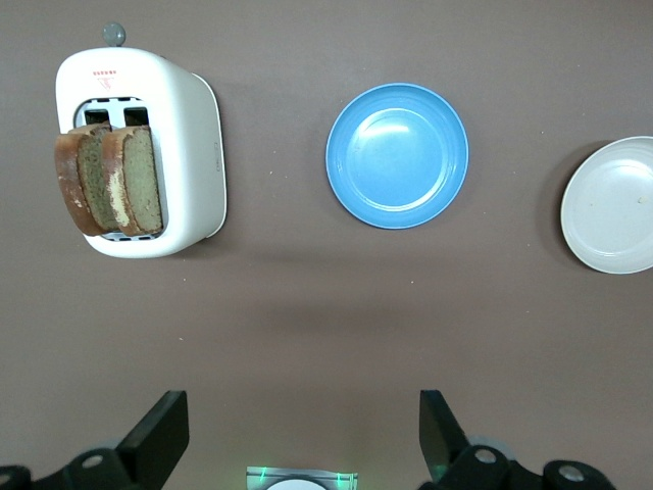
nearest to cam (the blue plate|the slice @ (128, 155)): The slice
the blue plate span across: 7.7 inches
